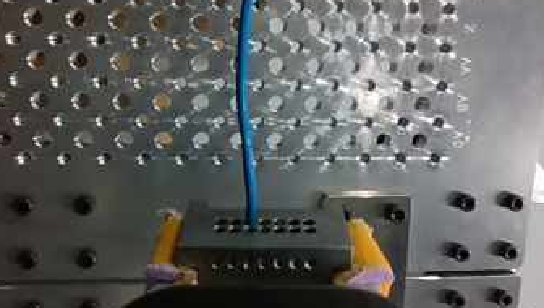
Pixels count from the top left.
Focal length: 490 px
> Which one is more in the foreground, pixel (486,205) or pixel (13,49)?
pixel (13,49)
> Estimate the camera's range to pixel (263,106). Answer in centimetres. Leave out the unit.
25.8
> How much distance separates the camera from the perforated table at (36,75) (centimetres)? Leave out the unit.
24.1
> Say the depth of pixel (449,198). Answer in centimetres. Leave out the unit.
28.1
> What's the distance to pixel (0,138) from the camera position (centimetres)? Leave out the unit.
24.7
> what is distance between pixel (0,138) and the perforated table at (36,75)
Answer in centimetres. Leave out the unit.
3.8
> Give the depth of pixel (272,17) relative to the camera. Answer in centimetres. Leave out the unit.
24.9
> From where this photo was taken, how far away is pixel (447,148) (centimetres)? Leave out the unit.
27.5
